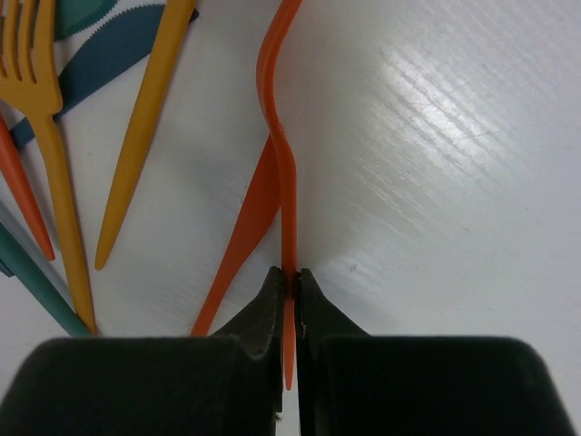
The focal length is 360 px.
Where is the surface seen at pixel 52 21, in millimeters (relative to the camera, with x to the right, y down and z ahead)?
(-78, -64, 113)

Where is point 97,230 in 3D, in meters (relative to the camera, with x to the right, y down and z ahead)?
(-0.085, 0.004, 0.152)

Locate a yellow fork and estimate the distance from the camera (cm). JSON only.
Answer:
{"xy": [27, 54], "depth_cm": 11.5}

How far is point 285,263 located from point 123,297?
0.273 ft

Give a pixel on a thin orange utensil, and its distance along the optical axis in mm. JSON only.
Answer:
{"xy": [283, 182], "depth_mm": 131}

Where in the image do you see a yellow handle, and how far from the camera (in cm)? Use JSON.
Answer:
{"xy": [146, 119], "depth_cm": 12.5}

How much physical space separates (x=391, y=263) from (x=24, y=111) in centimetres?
14.7

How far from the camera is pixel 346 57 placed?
114mm

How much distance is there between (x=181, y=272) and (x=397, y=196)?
9.8 cm

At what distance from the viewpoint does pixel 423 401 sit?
0.101 ft

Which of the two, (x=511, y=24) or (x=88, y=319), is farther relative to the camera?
(x=88, y=319)

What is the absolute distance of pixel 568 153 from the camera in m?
0.121

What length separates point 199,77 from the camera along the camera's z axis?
0.121m

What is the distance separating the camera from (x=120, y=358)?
1.31 inches

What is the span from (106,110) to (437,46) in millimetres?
115

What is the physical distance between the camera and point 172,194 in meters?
0.141

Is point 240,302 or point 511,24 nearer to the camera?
point 511,24

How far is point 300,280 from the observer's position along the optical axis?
127 millimetres

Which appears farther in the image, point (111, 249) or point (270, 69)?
point (111, 249)

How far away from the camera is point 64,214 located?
0.479ft
